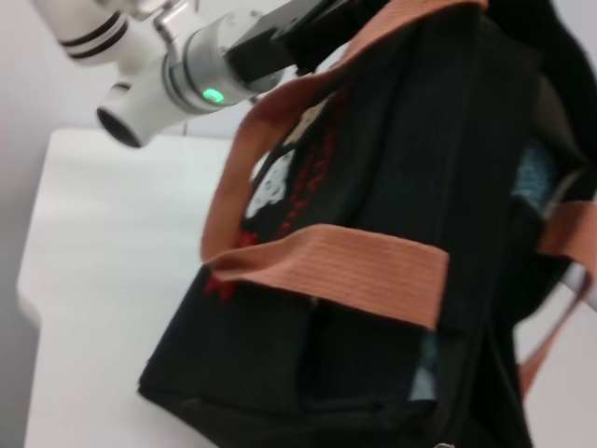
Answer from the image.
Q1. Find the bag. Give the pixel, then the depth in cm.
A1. (373, 279), 20 cm

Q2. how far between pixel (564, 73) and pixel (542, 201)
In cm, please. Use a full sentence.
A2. Between pixel (564, 73) and pixel (542, 201), the distance is 6 cm.

